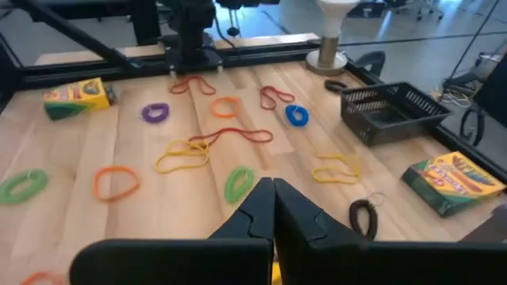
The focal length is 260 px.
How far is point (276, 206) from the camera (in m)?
0.085
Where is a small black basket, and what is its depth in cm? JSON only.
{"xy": [390, 112], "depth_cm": 49.9}
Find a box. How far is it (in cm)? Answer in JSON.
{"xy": [453, 184], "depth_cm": 33.0}
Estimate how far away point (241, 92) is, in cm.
53.6
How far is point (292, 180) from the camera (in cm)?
36.3
